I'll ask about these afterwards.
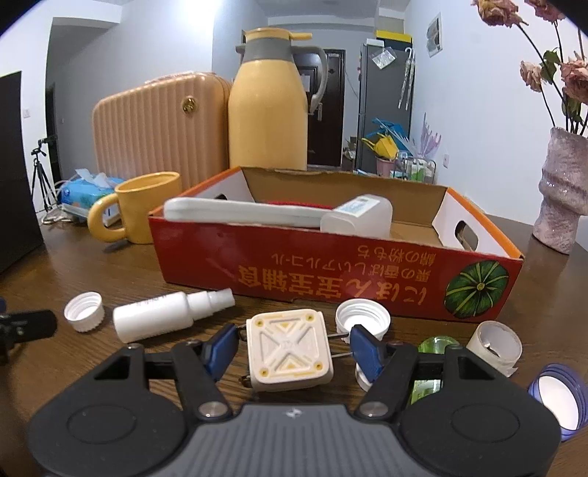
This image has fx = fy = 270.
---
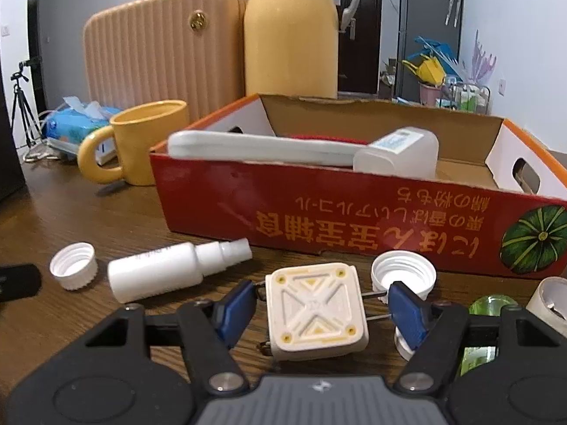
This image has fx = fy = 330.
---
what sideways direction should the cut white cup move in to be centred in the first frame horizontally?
left
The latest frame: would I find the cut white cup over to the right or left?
right
